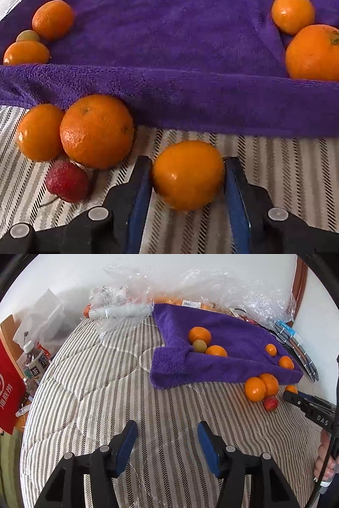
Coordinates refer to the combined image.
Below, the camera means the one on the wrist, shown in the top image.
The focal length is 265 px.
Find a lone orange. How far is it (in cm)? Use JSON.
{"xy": [188, 175], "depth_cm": 10.5}
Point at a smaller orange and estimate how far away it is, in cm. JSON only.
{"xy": [39, 132], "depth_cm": 13.0}
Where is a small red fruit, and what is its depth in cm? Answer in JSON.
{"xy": [67, 181], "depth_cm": 11.9}
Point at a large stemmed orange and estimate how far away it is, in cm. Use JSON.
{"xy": [321, 53], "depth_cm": 12.9}
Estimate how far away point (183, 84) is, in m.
0.129
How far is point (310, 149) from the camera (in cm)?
13.6
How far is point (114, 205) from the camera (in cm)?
8.4
